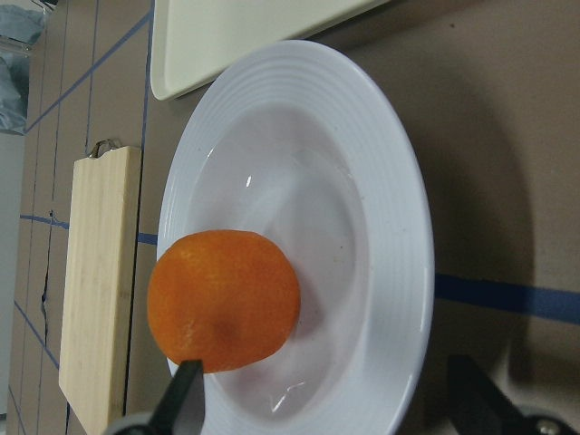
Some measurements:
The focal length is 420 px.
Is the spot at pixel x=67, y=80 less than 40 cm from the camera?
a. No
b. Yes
a
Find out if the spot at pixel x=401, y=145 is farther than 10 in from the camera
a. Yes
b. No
b
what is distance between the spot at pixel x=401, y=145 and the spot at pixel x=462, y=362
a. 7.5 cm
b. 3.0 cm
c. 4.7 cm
a
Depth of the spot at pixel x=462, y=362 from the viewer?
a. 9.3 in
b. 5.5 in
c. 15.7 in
b
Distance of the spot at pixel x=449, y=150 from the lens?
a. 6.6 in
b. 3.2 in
a
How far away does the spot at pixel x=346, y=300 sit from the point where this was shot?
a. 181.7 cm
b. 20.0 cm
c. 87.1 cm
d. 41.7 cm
b
